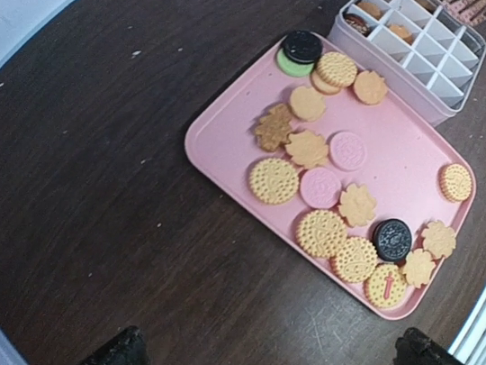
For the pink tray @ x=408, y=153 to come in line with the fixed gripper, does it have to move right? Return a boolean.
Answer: false
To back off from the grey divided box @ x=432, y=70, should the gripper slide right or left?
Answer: left
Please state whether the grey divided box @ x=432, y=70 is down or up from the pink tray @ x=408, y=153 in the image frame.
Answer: up
